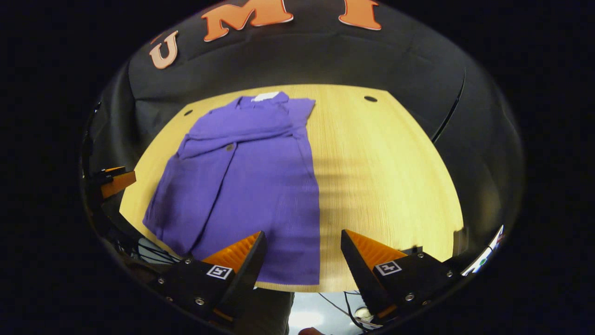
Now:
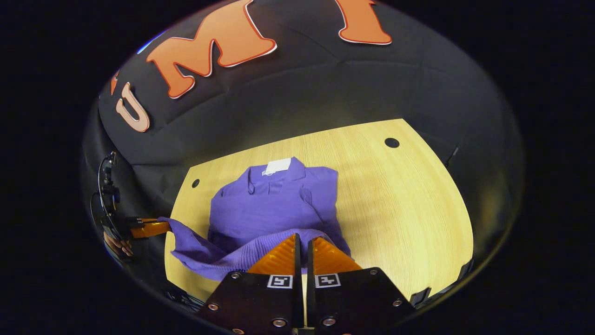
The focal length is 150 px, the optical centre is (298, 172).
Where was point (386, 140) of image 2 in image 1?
[366, 97]
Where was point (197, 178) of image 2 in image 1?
[191, 109]
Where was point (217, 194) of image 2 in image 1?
[206, 114]
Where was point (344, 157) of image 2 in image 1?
[324, 100]
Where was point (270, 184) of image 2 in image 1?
[254, 109]
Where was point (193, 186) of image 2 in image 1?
[185, 115]
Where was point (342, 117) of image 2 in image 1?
[331, 76]
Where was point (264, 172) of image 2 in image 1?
[253, 99]
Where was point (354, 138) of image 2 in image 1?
[337, 92]
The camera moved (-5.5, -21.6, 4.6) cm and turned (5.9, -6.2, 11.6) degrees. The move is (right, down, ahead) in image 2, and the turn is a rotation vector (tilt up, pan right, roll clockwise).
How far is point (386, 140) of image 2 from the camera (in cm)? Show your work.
Match in image 1: (366, 97)
Lens distortion: too large to triangulate
Depth by eye: about 45.6 cm
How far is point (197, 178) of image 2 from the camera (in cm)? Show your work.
Match in image 1: (191, 109)
Lens distortion: too large to triangulate
Depth by eye: about 61.9 cm
